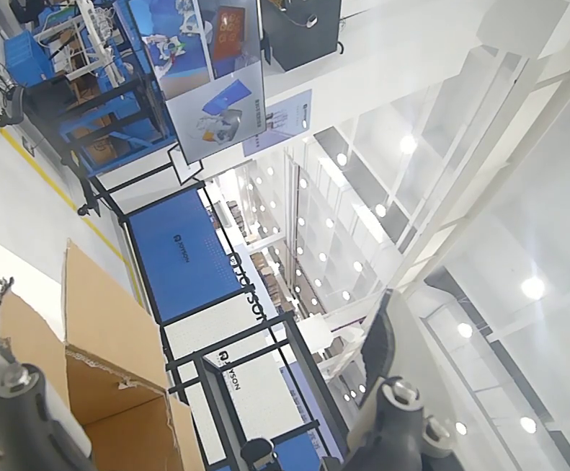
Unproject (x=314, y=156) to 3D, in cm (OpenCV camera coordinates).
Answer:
(62.4, -172.5, 818.1)

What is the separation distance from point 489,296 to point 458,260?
109.0cm

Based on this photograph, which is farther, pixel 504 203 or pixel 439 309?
pixel 439 309

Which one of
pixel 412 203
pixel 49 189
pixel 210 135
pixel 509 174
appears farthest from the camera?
pixel 412 203

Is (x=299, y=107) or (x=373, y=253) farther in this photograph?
(x=373, y=253)

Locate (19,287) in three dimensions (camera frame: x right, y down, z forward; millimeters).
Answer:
(-428, 79, 482)

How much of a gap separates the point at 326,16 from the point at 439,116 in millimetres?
4544

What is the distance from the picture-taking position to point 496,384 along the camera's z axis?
28.971ft

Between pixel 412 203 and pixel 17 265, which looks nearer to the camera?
pixel 17 265

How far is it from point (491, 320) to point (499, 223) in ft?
8.267

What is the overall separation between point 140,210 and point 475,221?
7.159 meters

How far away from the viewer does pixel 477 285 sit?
9.142 m

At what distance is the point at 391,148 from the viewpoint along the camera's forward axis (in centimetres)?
799.3

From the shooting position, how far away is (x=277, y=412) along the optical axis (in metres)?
3.020

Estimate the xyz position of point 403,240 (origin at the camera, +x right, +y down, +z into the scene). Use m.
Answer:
(2.723, 0.145, 8.727)

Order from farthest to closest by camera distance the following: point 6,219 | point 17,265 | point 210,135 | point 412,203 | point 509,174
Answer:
1. point 412,203
2. point 509,174
3. point 210,135
4. point 6,219
5. point 17,265

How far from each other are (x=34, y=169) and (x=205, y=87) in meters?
1.409

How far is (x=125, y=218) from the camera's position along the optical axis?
13.003 ft

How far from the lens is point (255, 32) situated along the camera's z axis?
2608 mm

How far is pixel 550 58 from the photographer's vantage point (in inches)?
202.64

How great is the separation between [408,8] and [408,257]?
5.473 m

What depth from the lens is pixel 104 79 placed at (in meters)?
2.869

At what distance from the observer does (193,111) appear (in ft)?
9.220
